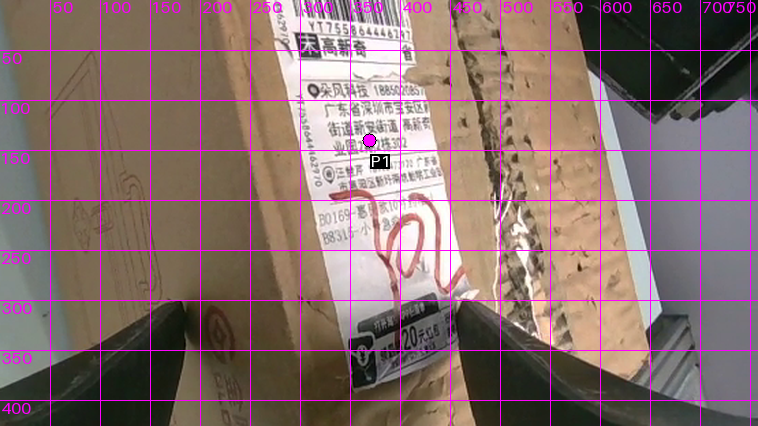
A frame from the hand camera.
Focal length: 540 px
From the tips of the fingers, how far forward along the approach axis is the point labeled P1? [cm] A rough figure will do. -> Approx. 3 cm
